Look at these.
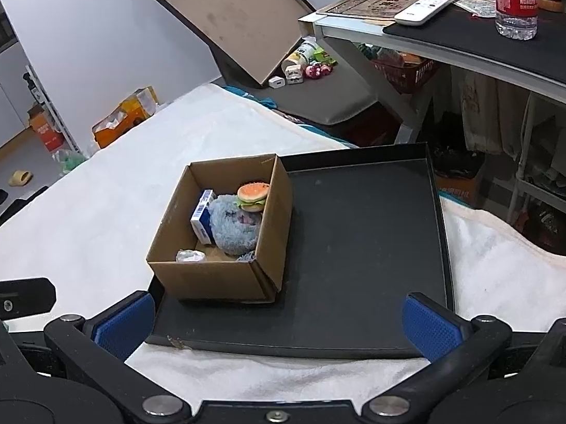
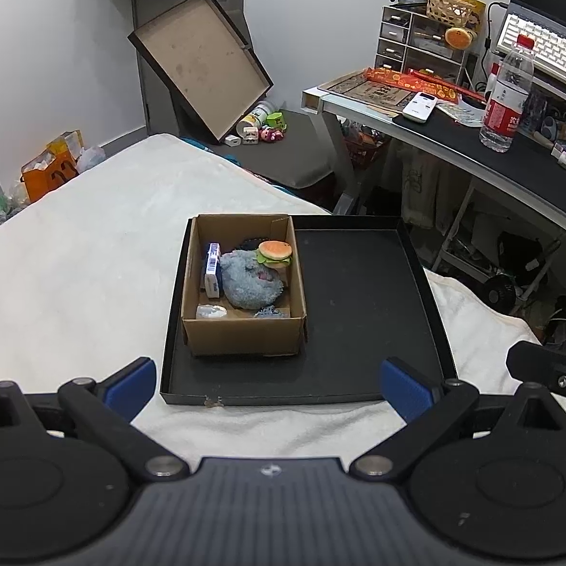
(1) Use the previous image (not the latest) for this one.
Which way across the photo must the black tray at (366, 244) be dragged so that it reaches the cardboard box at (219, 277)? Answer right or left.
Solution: left
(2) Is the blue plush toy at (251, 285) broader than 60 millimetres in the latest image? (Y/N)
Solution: Y.
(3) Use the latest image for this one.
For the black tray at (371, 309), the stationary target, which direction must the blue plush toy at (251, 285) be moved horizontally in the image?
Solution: right
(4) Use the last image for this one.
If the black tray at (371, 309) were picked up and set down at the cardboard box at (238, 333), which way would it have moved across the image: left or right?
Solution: left
